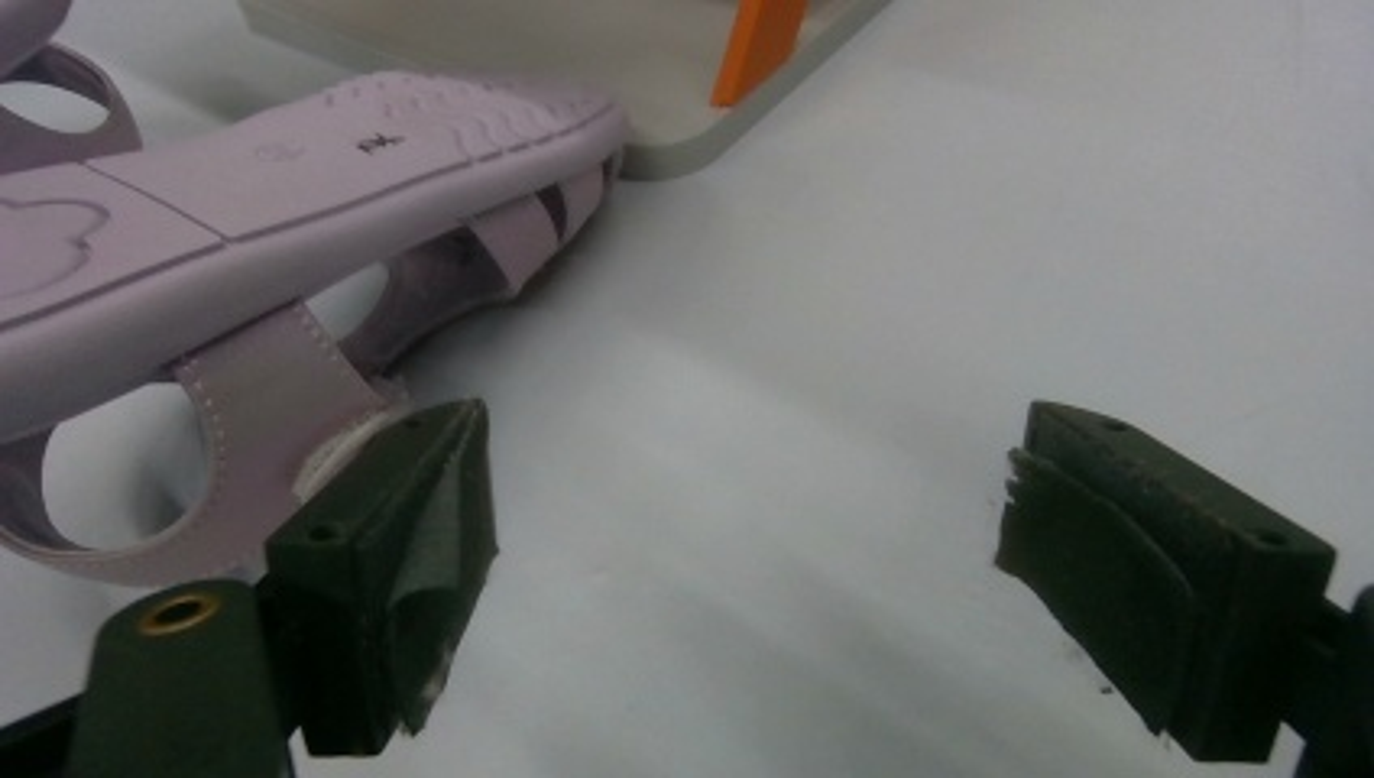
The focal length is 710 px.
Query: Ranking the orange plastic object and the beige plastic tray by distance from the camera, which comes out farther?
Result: the beige plastic tray
